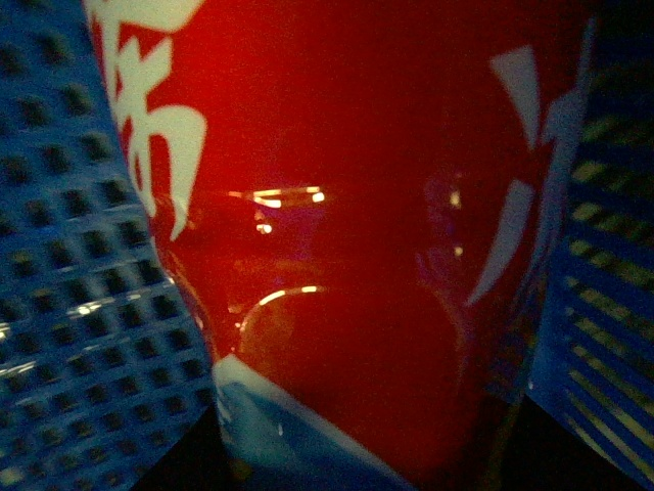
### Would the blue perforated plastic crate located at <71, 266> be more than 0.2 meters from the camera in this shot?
No.

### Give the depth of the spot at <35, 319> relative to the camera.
0.139 meters.

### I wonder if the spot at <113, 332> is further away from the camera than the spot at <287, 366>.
Yes.

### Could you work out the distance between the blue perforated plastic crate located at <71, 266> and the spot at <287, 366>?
0.106 meters.

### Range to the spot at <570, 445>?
0.066 meters.

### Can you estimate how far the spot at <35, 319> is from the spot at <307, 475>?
0.123 meters.

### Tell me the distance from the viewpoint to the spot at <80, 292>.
0.138 meters.

